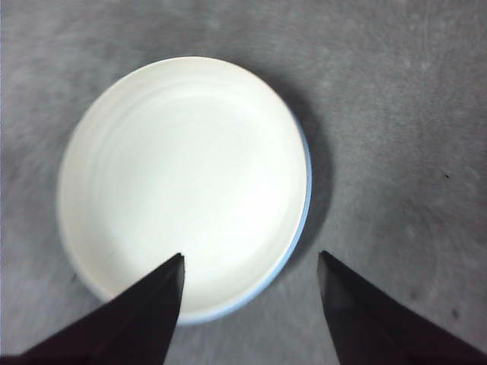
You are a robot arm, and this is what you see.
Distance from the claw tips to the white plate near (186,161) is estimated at 17.8 cm.
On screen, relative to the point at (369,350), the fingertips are higher.
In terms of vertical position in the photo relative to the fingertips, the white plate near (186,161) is further up.
